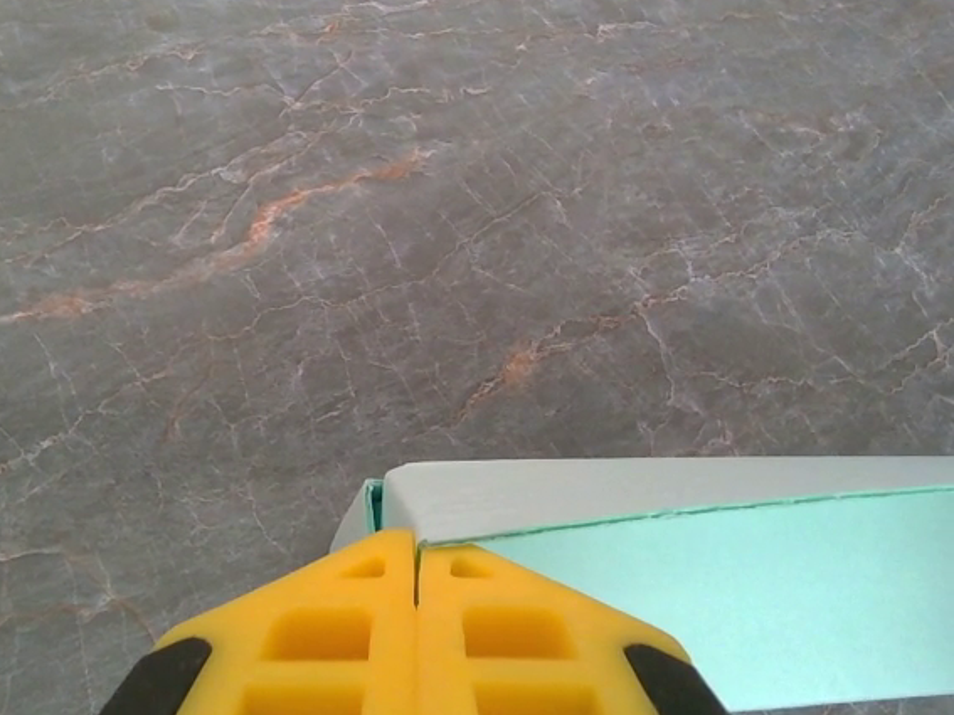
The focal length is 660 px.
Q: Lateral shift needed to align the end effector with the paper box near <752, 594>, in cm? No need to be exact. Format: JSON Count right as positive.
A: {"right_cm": 6}
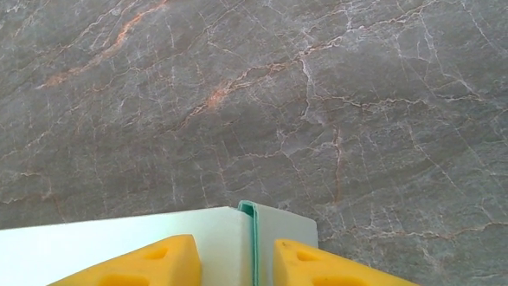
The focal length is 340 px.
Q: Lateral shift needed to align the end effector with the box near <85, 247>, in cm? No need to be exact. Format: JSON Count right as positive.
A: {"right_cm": -5}
